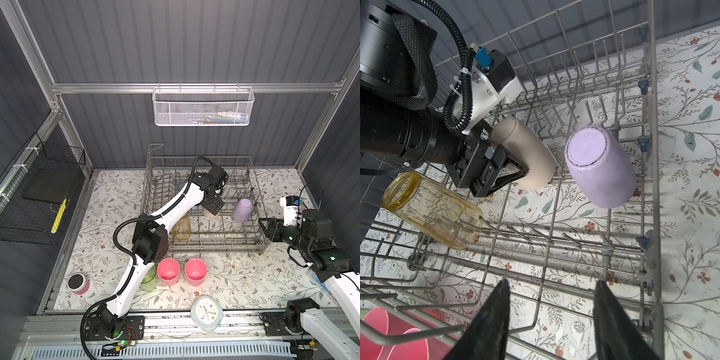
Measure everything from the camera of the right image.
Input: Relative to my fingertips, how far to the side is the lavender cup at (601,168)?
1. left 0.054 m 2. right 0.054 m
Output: 2. right 0.054 m
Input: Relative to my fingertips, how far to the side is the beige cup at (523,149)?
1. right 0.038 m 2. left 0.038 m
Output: 2. left 0.038 m
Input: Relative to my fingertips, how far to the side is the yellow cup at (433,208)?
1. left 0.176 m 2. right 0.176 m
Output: 1. left 0.176 m
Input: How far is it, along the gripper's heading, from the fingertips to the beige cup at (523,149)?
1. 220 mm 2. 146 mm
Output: 1. 220 mm
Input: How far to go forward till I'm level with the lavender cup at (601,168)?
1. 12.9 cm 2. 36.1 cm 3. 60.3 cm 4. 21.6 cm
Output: 1. 12.9 cm
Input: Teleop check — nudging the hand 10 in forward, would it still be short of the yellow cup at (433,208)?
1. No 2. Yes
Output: 1. No
